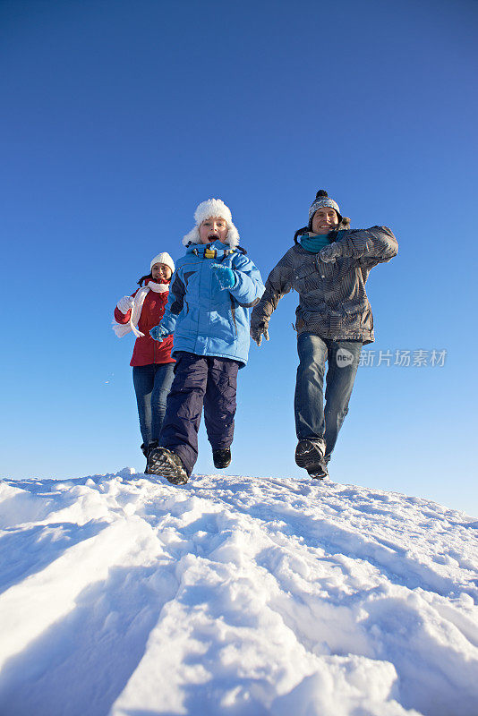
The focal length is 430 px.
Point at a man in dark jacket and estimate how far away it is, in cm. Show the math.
Pixel: (326, 319)
Endpoints: (312, 474), (326, 192)
Size in the image = √((326 − 312)² + (474 − 192)²) = 282 px
Actual size ≈ 153.8 cm
Depth = focal length × actual size / size in the image = 430 × 153.8 / 282 = 234.5 cm
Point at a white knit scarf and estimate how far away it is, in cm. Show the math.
Pixel: (138, 310)
Endpoints: (118, 337), (157, 284)
Size in the image = √((157 − 118)² + (337 − 284)²) = 66 px
Actual size ≈ 46.3 cm
Depth = focal length × actual size / size in the image = 430 × 46.3 / 66 = 301.7 cm
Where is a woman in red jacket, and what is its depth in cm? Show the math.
Pixel: (149, 348)
Endpoints: (147, 456), (154, 257)
Size in the image = √((154 − 147)² + (456 − 257)²) = 199 px
Actual size ≈ 132.5 cm
Depth = focal length × actual size / size in the image = 430 × 132.5 / 199 = 286.3 cm
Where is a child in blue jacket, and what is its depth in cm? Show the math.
Pixel: (206, 341)
Endpoints: (182, 483), (222, 201)
Size in the image = √((222 − 182)² + (483 − 201)²) = 285 px
Actual size ≈ 146.8 cm
Depth = focal length × actual size / size in the image = 430 × 146.8 / 285 = 221.5 cm
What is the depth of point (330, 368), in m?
2.402
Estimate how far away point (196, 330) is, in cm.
219.4
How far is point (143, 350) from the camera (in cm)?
287.6
